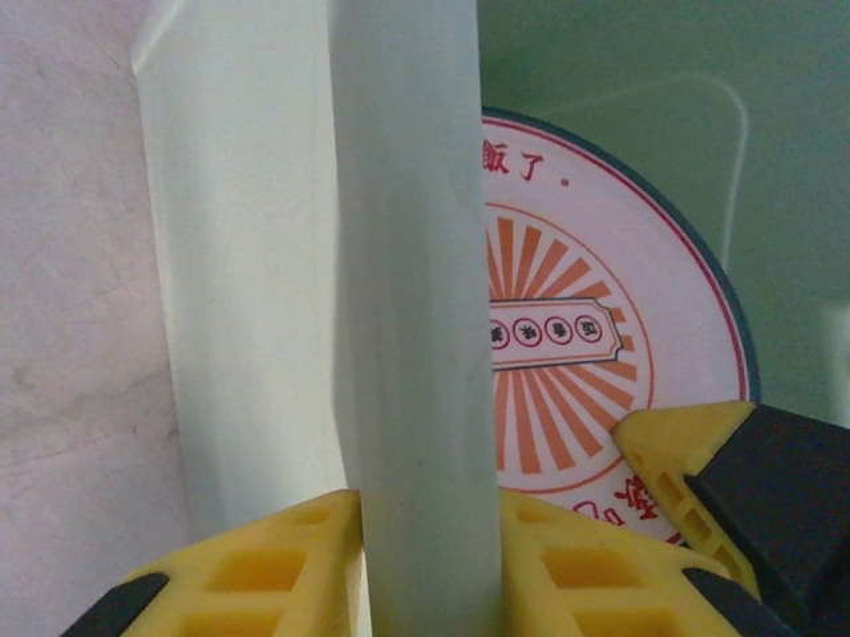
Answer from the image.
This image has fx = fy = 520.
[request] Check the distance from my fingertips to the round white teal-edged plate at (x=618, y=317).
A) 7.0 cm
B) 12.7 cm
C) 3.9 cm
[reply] B
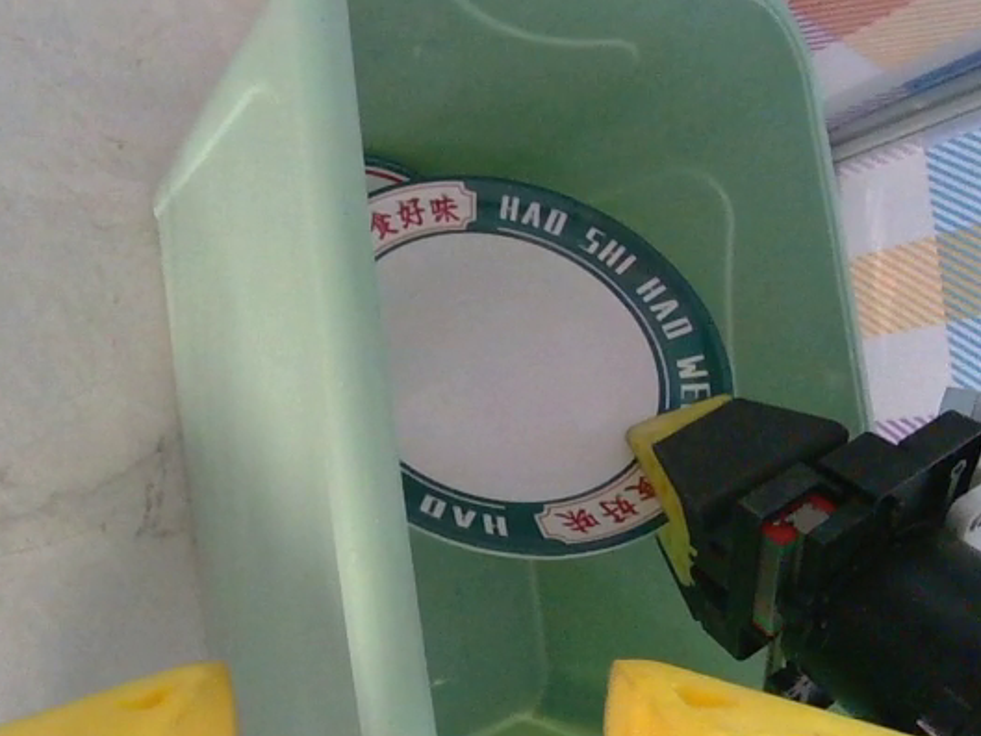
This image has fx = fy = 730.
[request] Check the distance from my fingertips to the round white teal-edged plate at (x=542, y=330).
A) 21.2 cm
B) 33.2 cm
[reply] A
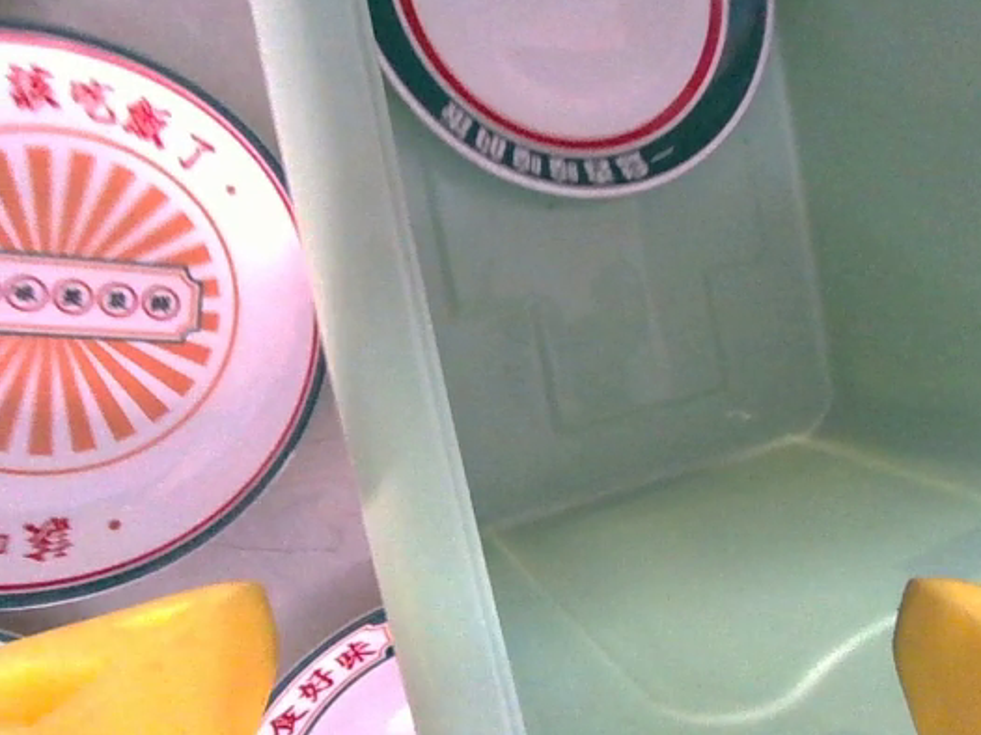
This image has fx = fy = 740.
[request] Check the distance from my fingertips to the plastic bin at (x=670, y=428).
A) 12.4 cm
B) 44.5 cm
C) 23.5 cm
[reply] C
